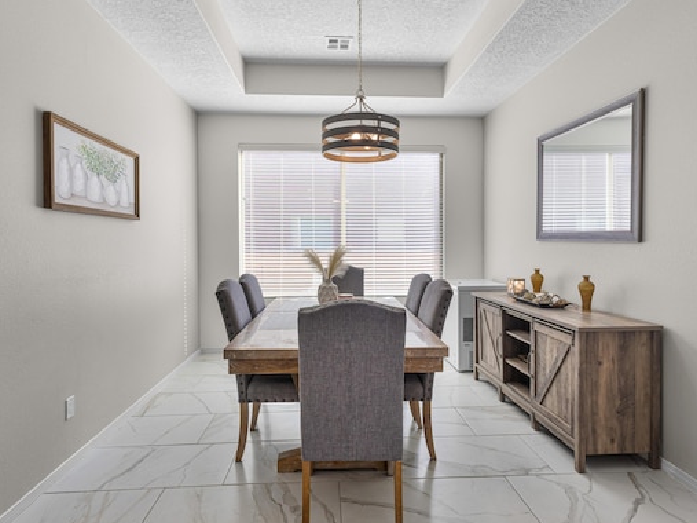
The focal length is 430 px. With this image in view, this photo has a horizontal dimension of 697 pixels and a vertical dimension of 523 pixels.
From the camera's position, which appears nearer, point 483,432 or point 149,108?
point 483,432

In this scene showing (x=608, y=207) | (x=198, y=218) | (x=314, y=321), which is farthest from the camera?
(x=198, y=218)

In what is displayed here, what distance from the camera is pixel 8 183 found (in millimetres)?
1892

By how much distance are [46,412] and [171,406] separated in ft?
3.78

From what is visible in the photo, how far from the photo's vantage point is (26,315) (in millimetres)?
2023

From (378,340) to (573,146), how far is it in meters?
2.32

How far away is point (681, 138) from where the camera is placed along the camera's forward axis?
7.13ft

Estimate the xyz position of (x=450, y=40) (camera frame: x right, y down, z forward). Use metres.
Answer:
(0.87, -1.90, 3.63)

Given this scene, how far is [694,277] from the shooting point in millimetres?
2110

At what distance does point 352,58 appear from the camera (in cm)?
396

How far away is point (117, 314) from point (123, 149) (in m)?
1.12

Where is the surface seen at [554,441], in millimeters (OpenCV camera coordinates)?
(1280, 1110, 2700)

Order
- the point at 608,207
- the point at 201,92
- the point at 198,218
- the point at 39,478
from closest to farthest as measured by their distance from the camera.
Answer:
the point at 39,478
the point at 608,207
the point at 201,92
the point at 198,218

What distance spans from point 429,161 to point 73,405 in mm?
4057

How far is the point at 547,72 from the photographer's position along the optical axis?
3441 millimetres

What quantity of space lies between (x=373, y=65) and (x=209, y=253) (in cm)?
263

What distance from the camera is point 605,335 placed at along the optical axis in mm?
2302

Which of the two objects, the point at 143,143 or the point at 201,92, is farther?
the point at 201,92

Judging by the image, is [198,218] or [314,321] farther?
[198,218]

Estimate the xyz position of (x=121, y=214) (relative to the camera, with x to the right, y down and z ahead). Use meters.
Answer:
(-1.54, -0.32, 2.90)

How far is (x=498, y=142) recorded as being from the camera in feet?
14.8

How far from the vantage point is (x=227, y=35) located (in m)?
3.34

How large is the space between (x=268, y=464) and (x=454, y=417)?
1.35m
